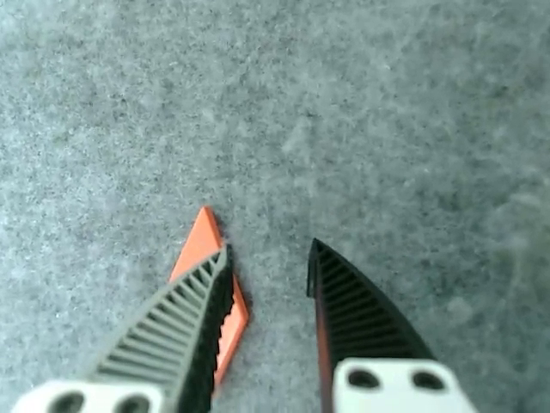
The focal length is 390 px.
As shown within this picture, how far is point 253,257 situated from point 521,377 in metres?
0.11

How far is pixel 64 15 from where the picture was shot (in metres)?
0.18

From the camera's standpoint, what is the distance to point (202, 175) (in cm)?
16.5

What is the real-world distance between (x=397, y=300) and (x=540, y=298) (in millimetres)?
50

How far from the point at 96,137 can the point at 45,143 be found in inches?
1.03

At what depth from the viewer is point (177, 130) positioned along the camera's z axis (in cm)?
16.8

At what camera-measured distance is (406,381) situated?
0.07m

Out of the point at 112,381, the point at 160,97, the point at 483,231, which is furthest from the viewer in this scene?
the point at 160,97

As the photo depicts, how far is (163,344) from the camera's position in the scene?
0.285ft

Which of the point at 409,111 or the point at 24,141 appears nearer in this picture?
the point at 409,111

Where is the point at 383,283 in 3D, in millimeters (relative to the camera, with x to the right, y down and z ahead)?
(42, 29, 149)

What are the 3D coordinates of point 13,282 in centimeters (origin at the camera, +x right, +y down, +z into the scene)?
(-11.8, 3.4, 17.6)

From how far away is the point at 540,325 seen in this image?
13.9cm

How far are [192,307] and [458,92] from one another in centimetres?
12.5

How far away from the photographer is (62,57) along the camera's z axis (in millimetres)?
179

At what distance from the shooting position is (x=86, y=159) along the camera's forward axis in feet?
0.57

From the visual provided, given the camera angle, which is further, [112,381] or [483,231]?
[483,231]

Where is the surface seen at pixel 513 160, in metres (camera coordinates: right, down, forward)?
(0.089, -0.018, 0.144)

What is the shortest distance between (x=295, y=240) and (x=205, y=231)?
36 mm

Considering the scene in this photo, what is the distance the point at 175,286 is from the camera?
10.5cm

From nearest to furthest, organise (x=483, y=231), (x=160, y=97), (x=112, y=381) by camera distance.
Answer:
(x=112, y=381)
(x=483, y=231)
(x=160, y=97)

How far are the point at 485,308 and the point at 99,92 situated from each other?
18.2 centimetres

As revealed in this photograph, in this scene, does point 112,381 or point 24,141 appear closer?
point 112,381
